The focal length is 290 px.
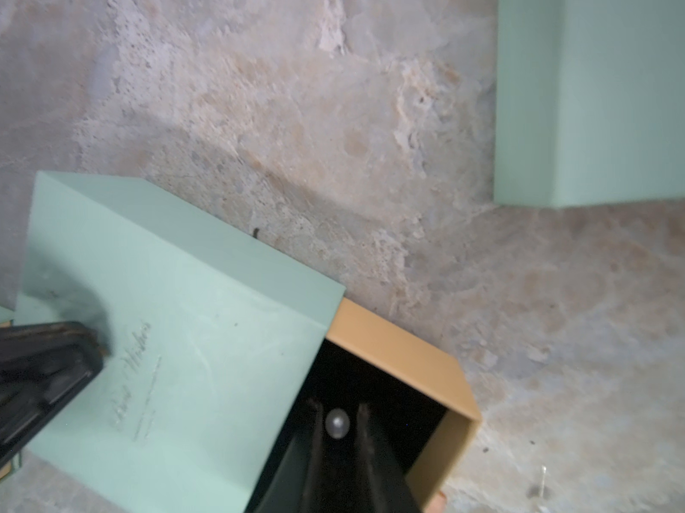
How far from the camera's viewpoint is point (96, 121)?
11.5 centimetres

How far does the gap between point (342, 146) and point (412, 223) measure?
3.6 cm

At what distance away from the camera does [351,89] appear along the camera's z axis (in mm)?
99

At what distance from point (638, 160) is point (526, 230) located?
0.114 feet

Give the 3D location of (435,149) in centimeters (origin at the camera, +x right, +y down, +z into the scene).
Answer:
(3.1, -3.4, 9.7)

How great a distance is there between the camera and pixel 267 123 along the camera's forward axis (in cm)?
10.5

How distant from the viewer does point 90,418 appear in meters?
0.097

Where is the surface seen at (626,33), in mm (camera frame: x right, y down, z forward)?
(60, -44, 61)

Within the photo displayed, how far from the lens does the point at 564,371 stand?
0.102m

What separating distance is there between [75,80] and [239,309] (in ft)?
0.375

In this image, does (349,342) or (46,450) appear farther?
(46,450)

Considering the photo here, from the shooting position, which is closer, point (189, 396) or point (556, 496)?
point (189, 396)

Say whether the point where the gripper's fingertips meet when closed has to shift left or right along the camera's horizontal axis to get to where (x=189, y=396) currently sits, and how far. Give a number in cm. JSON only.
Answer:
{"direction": "left", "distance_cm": 4.8}

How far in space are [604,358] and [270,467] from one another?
0.119 metres

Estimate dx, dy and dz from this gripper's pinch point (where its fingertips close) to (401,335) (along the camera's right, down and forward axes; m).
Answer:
(0.020, -0.025, 0.005)

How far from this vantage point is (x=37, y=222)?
0.087 metres

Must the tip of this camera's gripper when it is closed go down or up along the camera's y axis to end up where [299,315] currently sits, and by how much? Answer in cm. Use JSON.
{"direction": "up", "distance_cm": 3.6}

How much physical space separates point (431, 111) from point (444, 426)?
93 mm

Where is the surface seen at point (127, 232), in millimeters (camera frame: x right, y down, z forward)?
(-62, -6, 83)

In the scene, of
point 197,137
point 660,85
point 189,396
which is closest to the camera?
point 660,85

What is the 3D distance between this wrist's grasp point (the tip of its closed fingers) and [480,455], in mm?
61

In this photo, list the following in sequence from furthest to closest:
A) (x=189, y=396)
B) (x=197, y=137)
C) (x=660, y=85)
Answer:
(x=197, y=137), (x=189, y=396), (x=660, y=85)

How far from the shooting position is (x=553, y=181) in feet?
0.202

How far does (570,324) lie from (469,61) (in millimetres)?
89

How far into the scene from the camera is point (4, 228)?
0.132 meters

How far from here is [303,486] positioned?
6.2cm

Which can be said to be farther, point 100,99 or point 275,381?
point 100,99
